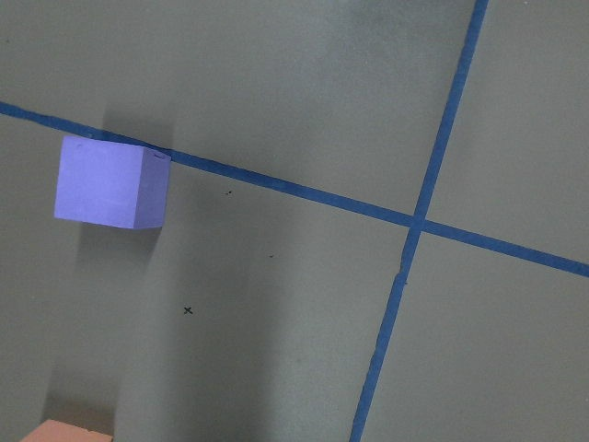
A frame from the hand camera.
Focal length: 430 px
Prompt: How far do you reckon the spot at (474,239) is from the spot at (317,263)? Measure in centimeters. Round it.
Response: 13 centimeters

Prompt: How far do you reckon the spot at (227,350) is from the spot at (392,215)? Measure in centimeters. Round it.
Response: 18 centimeters

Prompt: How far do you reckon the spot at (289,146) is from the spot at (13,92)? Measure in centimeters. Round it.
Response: 24 centimeters

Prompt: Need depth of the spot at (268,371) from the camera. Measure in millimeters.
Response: 361 millimeters

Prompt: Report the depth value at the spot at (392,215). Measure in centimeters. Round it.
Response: 35 centimeters

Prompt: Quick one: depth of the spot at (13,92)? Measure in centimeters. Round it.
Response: 36 centimeters

